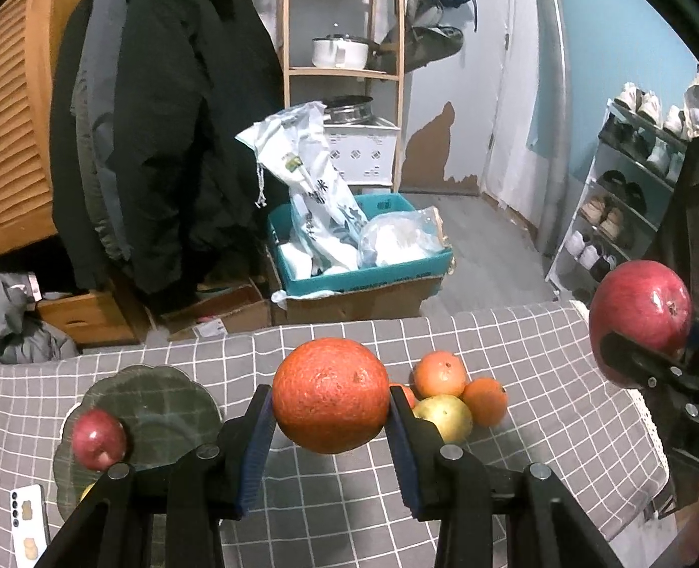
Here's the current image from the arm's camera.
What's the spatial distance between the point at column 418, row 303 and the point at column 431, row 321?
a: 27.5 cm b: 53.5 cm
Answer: a
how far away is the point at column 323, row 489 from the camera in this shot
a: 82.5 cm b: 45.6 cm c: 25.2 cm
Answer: c
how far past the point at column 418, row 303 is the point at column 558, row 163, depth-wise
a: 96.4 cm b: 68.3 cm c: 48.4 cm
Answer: c
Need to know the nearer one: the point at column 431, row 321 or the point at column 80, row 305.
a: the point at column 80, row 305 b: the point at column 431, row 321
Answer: b
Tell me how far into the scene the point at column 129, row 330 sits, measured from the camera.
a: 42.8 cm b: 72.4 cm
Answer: b
